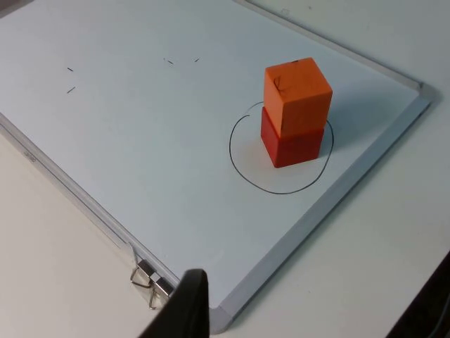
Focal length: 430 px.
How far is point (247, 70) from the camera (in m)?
0.577
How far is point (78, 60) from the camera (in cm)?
60.4
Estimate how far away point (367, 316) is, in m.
0.387
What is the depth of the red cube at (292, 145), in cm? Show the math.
Actual size ≈ 6.8 cm
Edges: (260, 134), (317, 154)
Size in pixels = √((317 - 260)² + (154 - 134)²) = 60 px
Depth = focal length · actual size / size in pixels = 430 · 6.8 / 60 = 48.7 cm
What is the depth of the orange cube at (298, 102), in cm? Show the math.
Actual size ≈ 7.1 cm
Edges: (289, 63), (306, 133)
Size in pixels = √((306 - 289)² + (133 - 63)²) = 72 px
Depth = focal length · actual size / size in pixels = 430 · 7.1 / 72 = 42.4 cm
